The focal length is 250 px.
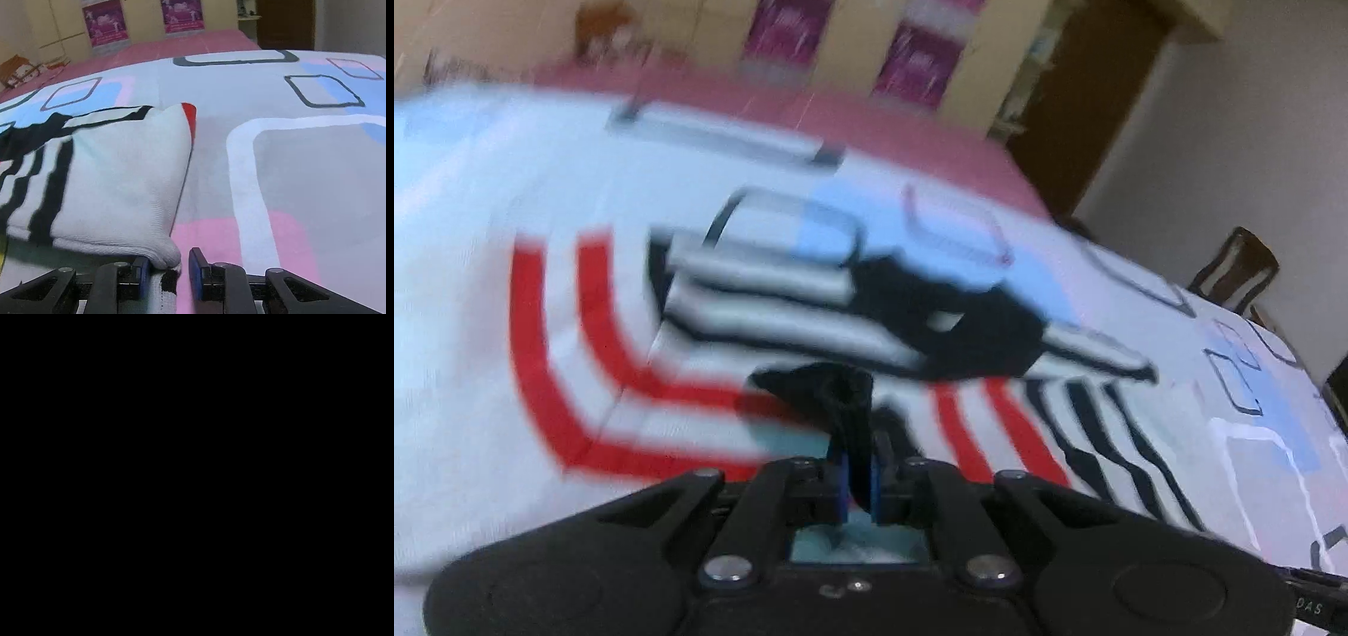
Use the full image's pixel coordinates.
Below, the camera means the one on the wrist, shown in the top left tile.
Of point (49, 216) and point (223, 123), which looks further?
point (223, 123)

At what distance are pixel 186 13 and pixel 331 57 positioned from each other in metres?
2.13

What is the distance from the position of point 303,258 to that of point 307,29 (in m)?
3.38

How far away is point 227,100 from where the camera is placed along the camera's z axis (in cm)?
33.0

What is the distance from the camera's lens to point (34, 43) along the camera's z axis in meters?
2.04

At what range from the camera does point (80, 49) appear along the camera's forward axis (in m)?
2.27

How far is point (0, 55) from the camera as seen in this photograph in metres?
1.51

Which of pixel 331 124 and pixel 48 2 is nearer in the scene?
pixel 331 124

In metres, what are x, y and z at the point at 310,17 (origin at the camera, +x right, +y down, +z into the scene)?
(1.488, -1.821, 2.590)

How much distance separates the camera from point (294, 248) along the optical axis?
0.504 ft

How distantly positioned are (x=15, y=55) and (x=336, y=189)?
2.40 metres

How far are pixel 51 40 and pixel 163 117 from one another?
263.0 centimetres

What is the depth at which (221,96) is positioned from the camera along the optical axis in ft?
1.12

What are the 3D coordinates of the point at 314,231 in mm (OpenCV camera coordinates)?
(89, 50, 162)

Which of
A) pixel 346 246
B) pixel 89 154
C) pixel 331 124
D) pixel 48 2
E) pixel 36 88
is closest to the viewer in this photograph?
pixel 346 246

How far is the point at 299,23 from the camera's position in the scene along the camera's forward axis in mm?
2639

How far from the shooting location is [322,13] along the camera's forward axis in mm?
2539

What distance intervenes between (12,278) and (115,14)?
2.58 m

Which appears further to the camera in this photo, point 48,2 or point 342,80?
point 48,2

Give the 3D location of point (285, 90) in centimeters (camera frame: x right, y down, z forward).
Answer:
(13.6, -10.1, 34.7)

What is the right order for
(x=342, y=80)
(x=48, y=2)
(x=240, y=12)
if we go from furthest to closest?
1. (x=240, y=12)
2. (x=48, y=2)
3. (x=342, y=80)

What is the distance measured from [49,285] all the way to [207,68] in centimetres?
43.1

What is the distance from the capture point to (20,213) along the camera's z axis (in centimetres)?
17.0
